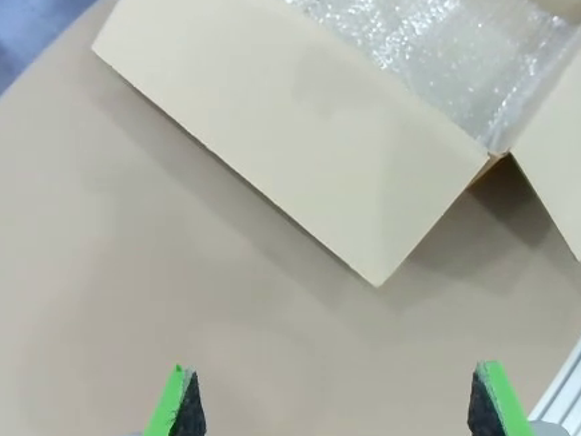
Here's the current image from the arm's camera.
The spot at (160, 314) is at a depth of 387 mm.
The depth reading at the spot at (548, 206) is 321 mm.
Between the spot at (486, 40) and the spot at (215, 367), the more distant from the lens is the spot at (486, 40).
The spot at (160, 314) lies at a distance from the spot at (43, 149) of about 201 mm.
